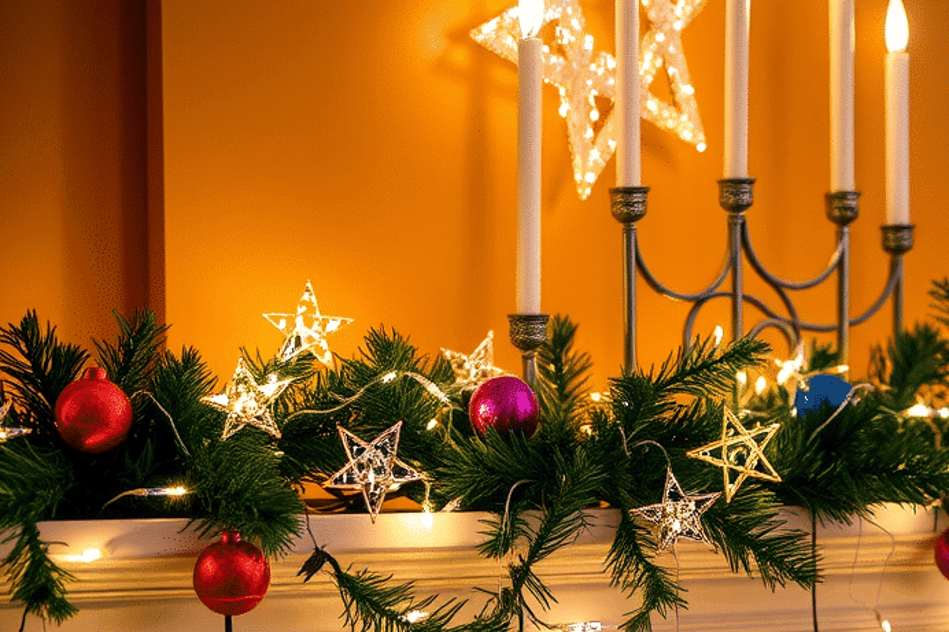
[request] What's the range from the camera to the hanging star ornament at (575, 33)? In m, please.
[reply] 1.43
